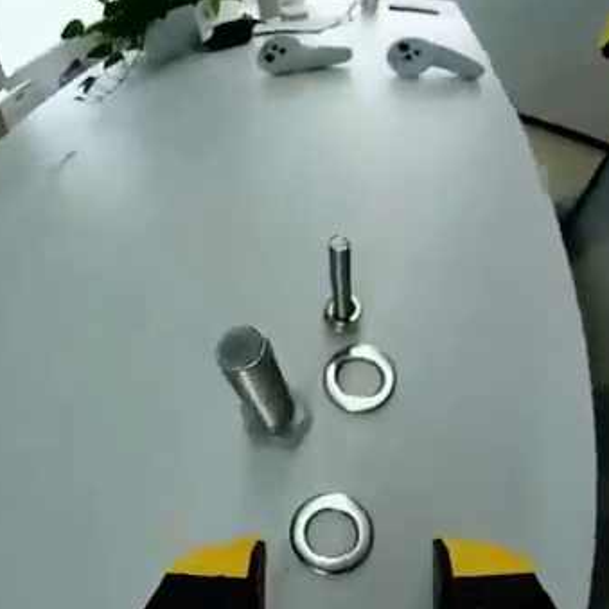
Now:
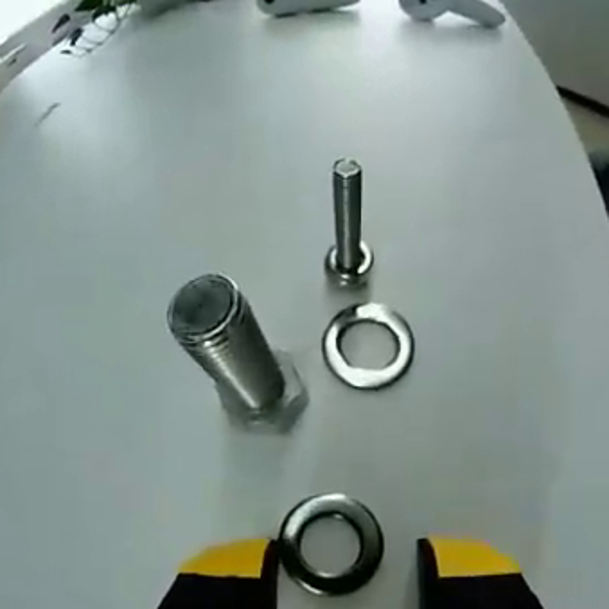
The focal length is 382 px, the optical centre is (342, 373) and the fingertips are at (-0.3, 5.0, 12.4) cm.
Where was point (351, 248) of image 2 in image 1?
[344, 302]
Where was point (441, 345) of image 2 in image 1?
[422, 378]
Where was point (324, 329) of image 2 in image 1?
[324, 365]
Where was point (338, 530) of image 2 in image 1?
[338, 522]
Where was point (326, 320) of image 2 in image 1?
[325, 358]
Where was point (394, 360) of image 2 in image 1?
[380, 389]
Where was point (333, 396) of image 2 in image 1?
[331, 418]
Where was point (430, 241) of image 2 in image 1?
[410, 290]
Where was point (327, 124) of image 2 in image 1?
[321, 179]
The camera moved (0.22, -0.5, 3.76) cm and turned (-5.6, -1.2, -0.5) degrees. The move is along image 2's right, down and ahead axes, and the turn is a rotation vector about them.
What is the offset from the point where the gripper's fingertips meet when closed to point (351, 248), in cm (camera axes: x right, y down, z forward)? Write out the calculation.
Same point in image 1: (344, 302)
Lens distortion: too large to triangulate
Estimated depth: about 13.9 cm
Right of the camera: about 0.3 cm
Down from the camera: about -4.7 cm
From the fingertips = (right, down, depth) - fingertips = (0.3, -4.7, 13.9) - (-0.3, 5.0, 12.4) = (0.6, -9.7, 1.5) cm
Between the fingers? no
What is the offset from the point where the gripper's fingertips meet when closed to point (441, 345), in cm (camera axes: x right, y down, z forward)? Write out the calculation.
Same point in image 1: (422, 378)
Lens distortion: too large to triangulate
Estimated depth: about 15.3 cm
Right of the camera = (x - centre x) * depth / focal length = (441 - 342) * 15.3 / 382 = 4.0 cm
Down from the camera = (y - centre y) * depth / focal length = (345 - 373) * 15.3 / 382 = -1.1 cm
From the fingertips = (right, down, depth) - fingertips = (4.0, -1.1, 15.3) - (-0.3, 5.0, 12.4) = (4.3, -6.1, 2.9) cm
Between the fingers? no
